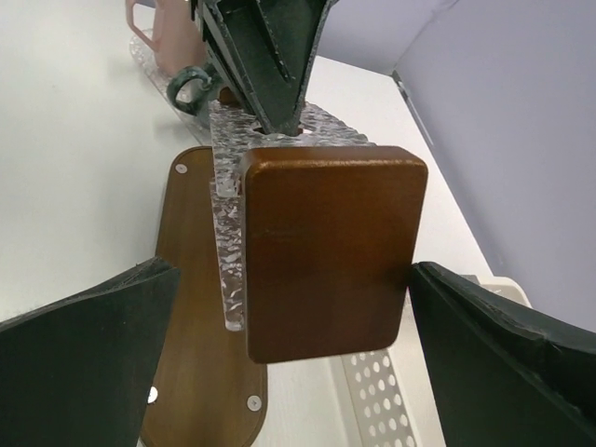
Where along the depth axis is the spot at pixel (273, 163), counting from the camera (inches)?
4.5 inches.
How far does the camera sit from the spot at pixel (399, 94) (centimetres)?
76.9 centimetres.
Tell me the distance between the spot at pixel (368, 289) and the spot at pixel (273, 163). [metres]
0.057 metres.
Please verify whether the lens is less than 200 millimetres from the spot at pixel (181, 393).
No.
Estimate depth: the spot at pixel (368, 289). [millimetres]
140 millimetres.
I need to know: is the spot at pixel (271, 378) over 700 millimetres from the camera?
No.
